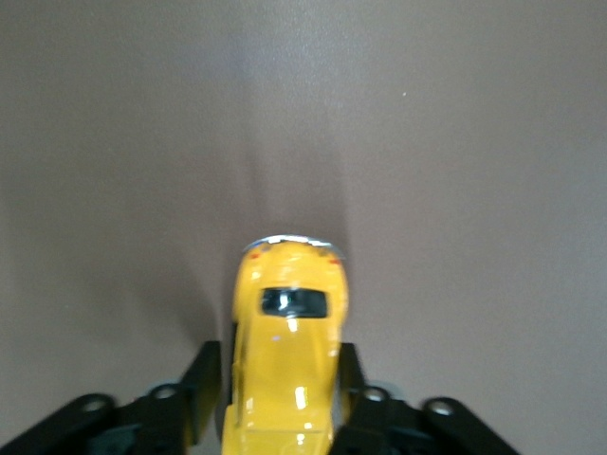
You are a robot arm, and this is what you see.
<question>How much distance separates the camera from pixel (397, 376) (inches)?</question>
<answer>7 inches.</answer>
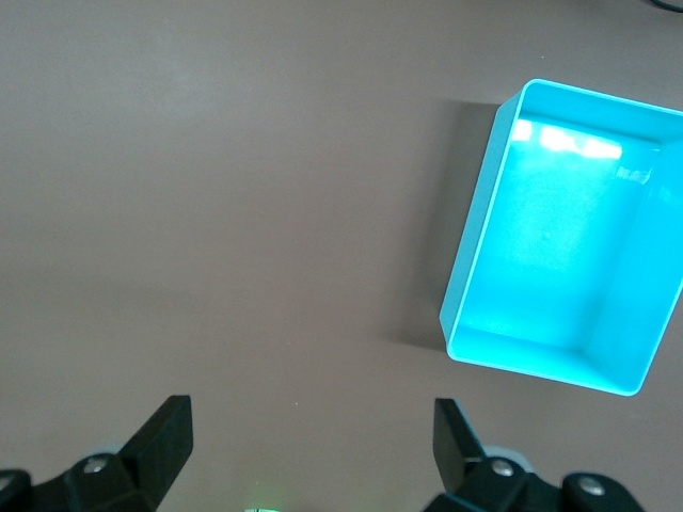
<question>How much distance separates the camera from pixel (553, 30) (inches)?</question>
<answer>20 inches.</answer>
